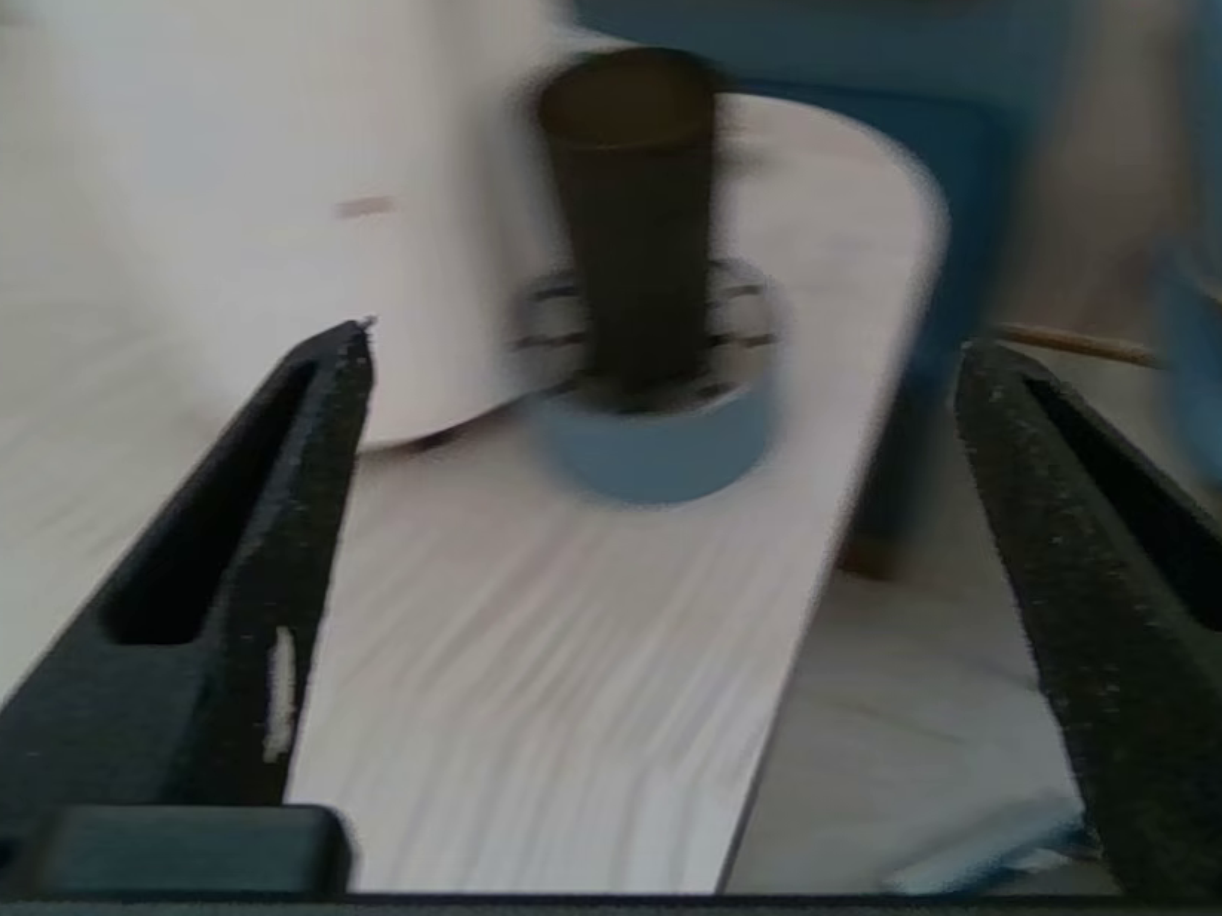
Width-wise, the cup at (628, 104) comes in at 5.6 cm.
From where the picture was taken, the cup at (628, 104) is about 37.5 cm away.
